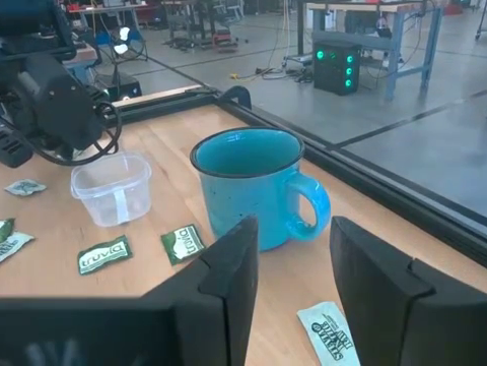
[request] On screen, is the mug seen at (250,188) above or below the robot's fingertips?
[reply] Above.
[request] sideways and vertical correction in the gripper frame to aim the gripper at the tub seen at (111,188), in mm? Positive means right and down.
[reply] (-178, 77)
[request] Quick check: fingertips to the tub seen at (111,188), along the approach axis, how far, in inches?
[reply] 9.3
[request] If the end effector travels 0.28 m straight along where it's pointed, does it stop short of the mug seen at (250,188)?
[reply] No.
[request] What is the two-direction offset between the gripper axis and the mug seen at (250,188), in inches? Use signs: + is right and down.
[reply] (-0.9, 2.1)
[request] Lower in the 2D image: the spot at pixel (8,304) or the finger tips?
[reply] The spot at pixel (8,304).
